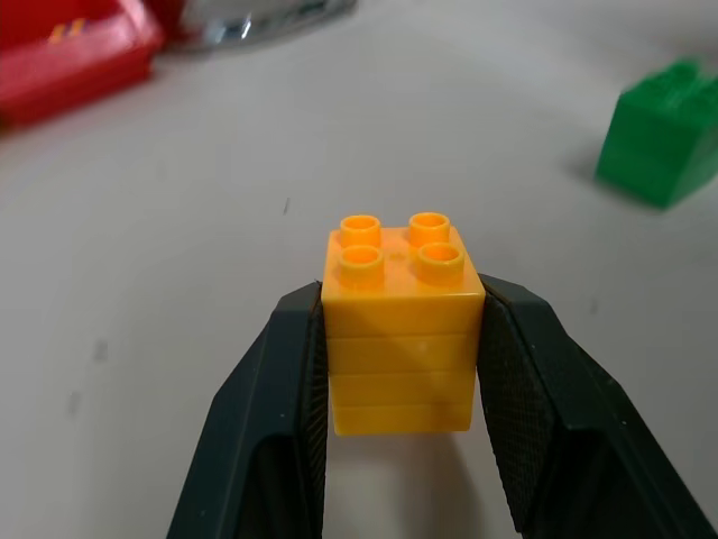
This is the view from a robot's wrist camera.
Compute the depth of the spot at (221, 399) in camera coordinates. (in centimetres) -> 6.6 centimetres
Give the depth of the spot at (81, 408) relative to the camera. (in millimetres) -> 141 millimetres
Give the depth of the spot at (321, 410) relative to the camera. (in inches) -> 3.0 inches
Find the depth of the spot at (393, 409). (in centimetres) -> 9.9 centimetres
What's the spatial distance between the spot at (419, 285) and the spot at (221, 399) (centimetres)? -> 4.2 centimetres
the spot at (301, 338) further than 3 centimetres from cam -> yes
